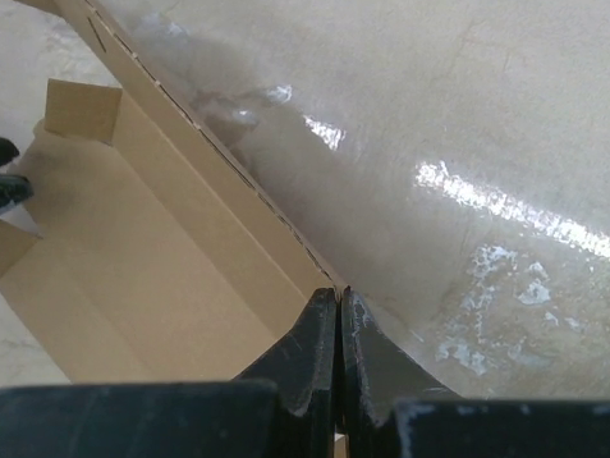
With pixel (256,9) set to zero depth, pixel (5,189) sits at -5.0 cm.
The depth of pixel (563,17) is 27.1 cm.
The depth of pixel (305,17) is 31.3 cm.
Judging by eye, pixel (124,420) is 3.3 cm from the camera.
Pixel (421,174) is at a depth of 29.3 cm.
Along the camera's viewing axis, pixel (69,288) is 35.0 cm out.
